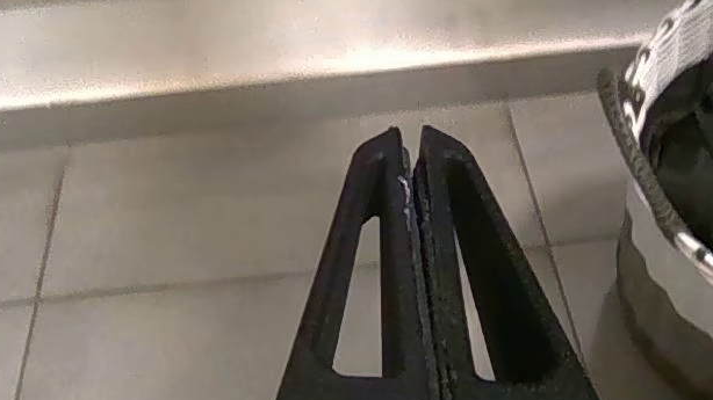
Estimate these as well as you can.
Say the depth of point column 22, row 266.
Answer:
Looks like 890 millimeters.
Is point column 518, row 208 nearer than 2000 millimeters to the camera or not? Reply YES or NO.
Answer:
YES
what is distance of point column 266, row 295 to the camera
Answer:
The depth is 851 millimeters.
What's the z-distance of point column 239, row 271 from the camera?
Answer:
It's roughly 870 millimeters from the lens.
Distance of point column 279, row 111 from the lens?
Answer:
About 992 millimeters.
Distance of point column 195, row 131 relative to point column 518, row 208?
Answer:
Straight line: 430 millimeters.
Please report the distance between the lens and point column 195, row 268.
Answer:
Maybe 875 millimeters.
